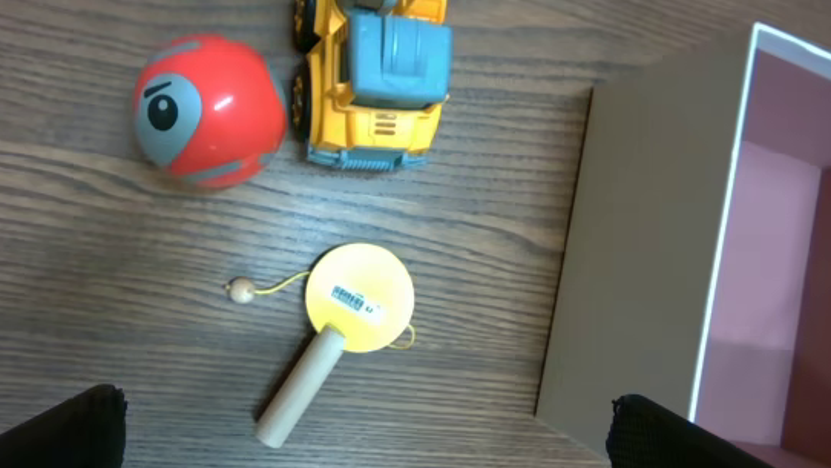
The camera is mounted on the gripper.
The up/down offset of the ball at 209,103 from the tool axis, in the tool frame, is 37 millimetres up.
Along the tool axis, the ball at 209,103 sits beyond the tool tip by 103 millimetres.
To bring the tool in line with the ball at 209,103, nudge it left.
